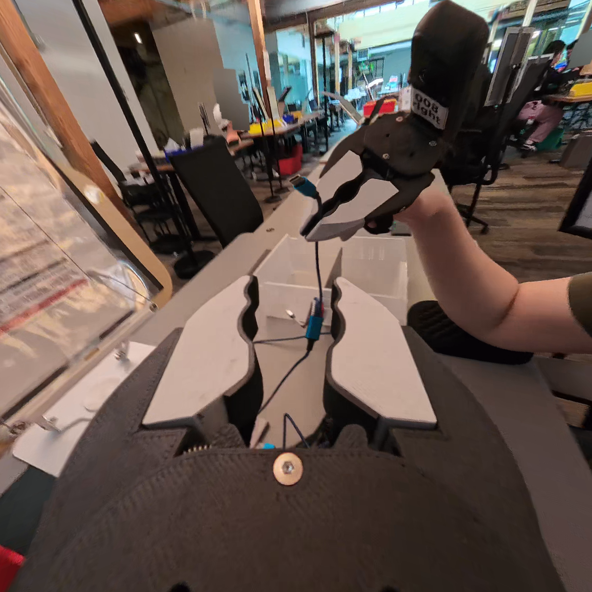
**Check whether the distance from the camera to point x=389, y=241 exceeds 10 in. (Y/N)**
Y

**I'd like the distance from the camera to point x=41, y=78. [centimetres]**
Point x=41, y=78 sits about 196.4 cm away.

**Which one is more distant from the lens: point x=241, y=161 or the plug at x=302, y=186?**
Point x=241, y=161 is the farther one.

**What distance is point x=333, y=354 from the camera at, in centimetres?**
I'd estimate 8.1 cm.

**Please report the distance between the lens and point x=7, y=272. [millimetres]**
Maybe 277 mm.

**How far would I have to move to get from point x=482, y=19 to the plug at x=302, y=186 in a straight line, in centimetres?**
Estimated: 13.8 cm.

